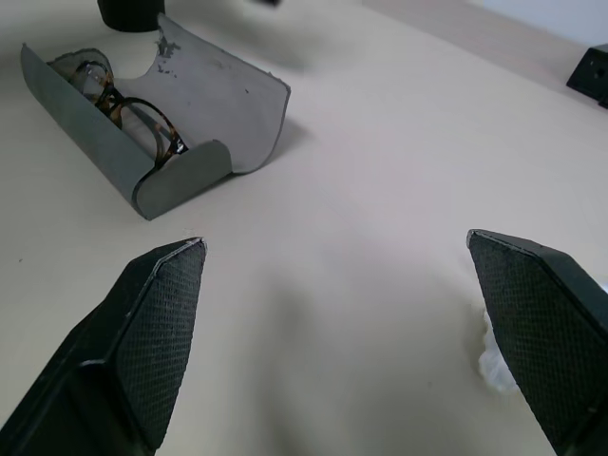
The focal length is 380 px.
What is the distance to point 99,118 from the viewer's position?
0.21 metres

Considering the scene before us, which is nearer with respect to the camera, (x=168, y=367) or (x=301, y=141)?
(x=168, y=367)

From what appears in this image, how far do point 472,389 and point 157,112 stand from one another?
0.819 feet

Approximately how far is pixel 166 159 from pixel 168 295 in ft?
0.44

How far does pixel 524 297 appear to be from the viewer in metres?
0.08

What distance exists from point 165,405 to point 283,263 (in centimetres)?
11.6

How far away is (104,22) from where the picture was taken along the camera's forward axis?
0.37 meters

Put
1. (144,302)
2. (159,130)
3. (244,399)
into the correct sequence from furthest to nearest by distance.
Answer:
(159,130) > (244,399) > (144,302)

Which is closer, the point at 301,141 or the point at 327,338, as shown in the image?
the point at 327,338

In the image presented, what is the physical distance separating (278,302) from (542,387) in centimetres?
11.2

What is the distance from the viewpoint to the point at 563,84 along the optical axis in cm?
40.6

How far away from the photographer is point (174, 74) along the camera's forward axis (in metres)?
0.28

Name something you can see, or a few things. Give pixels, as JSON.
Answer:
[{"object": "black cup", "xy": [131, 12]}]

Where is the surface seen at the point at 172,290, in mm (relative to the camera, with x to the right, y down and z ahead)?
(-27, 13, 78)

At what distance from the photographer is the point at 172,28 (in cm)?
27.6

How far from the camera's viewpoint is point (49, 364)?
5.5 centimetres

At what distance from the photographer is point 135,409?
0.198 feet

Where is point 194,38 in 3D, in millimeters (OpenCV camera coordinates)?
(-75, -133, 262)
